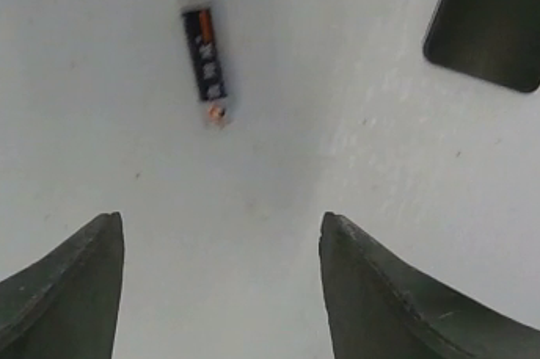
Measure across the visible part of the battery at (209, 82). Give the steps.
Real size ≈ 3.8 cm
Edges: (195, 7), (218, 124)
Size in pixels = √((218 - 195)² + (124 - 7)²) = 119 px
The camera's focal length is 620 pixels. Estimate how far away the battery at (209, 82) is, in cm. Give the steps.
Depth = focal length · real size / size in pixels = 620 · 3.8 / 119 = 19.8 cm
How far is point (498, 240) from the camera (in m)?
0.214
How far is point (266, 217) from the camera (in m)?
0.216
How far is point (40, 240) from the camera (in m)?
0.222
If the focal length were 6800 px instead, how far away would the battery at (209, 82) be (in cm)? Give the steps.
Depth = focal length · real size / size in pixels = 6800 · 3.8 / 119 = 217.1 cm
